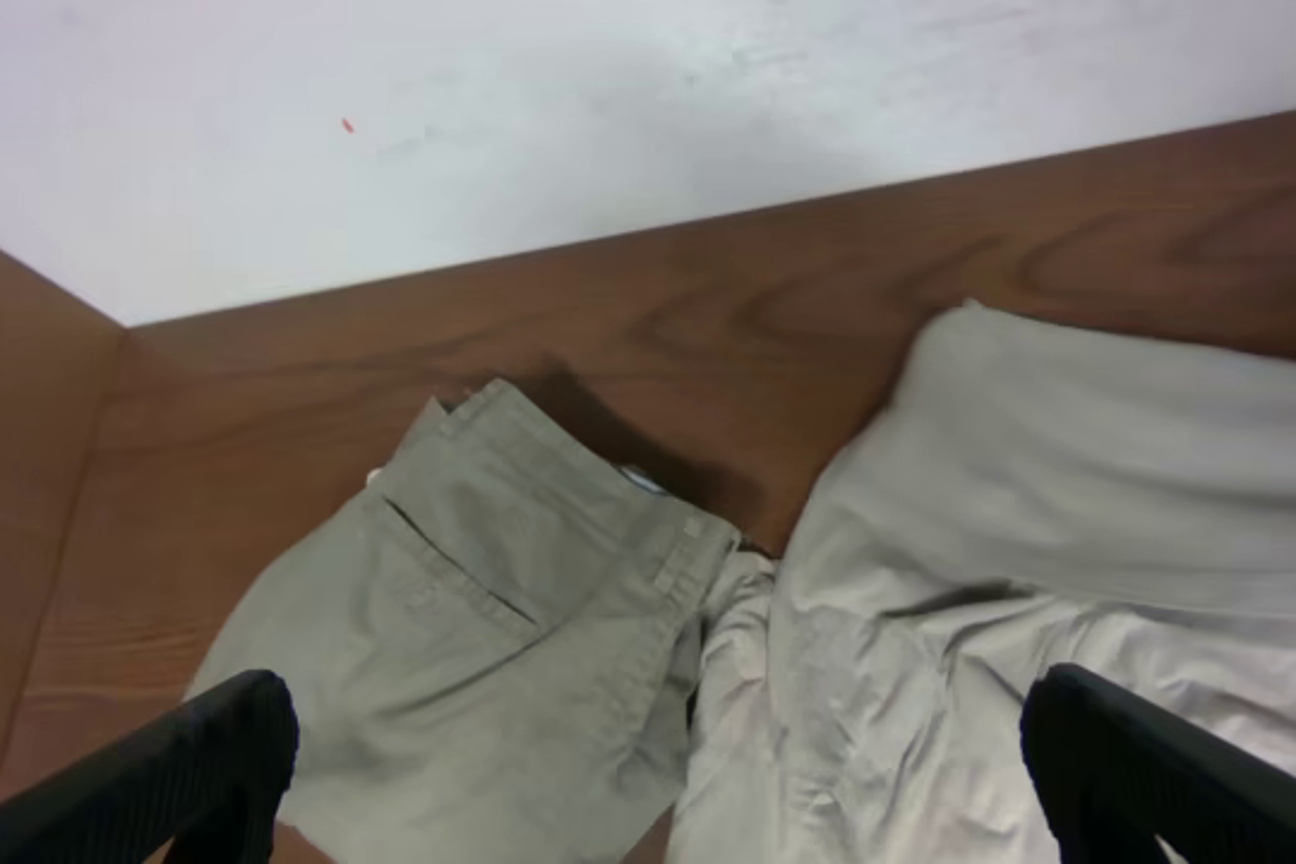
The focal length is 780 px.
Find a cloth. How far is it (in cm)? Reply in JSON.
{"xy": [471, 622], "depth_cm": 42.6}
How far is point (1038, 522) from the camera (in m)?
0.500
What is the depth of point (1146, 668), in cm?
45.4
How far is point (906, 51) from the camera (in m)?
0.516
